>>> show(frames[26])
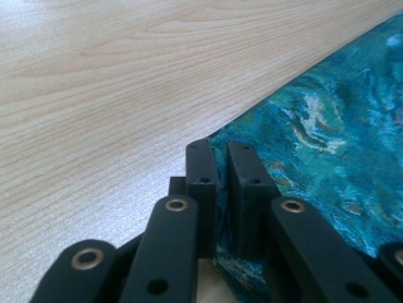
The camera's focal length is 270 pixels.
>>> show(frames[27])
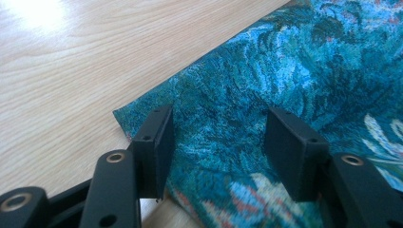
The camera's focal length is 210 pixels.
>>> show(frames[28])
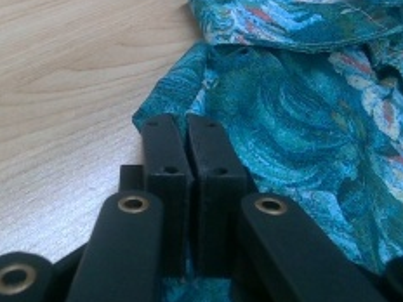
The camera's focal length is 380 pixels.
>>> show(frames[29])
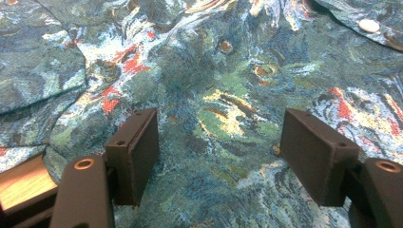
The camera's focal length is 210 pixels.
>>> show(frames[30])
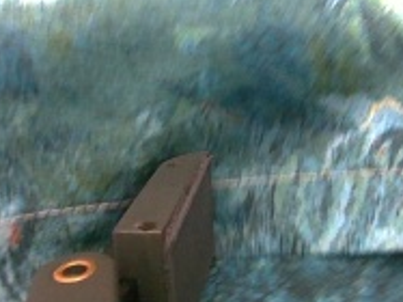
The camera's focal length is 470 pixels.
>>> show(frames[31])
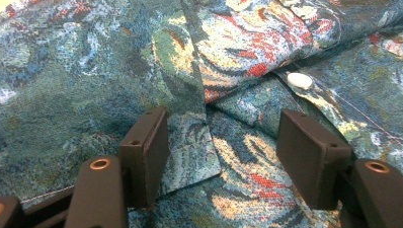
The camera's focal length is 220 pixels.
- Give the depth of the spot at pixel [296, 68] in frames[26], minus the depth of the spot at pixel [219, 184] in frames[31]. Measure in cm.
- 7.2 cm
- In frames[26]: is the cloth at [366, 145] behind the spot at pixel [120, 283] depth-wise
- Yes
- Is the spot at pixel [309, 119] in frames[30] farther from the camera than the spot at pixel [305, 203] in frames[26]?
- Yes
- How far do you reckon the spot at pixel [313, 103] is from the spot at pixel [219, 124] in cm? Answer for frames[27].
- 5.1 cm
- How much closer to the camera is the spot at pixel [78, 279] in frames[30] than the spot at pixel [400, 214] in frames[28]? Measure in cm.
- 7.0 cm
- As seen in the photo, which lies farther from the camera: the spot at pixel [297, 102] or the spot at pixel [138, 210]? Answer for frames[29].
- The spot at pixel [297, 102]
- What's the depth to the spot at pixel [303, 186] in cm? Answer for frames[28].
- 13.4 cm
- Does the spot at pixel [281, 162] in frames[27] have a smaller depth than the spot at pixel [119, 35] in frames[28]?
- Yes
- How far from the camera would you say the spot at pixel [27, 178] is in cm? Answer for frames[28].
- 13.0 cm
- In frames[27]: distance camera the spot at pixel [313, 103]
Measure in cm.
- 10.6 cm
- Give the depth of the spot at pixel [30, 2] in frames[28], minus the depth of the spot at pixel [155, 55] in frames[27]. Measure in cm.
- 2.6 cm
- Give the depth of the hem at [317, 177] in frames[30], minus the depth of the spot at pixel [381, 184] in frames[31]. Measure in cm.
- 4.3 cm
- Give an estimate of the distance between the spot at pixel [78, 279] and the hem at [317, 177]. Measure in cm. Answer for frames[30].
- 5.6 cm
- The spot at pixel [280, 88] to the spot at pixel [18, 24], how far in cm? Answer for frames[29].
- 15.8 cm
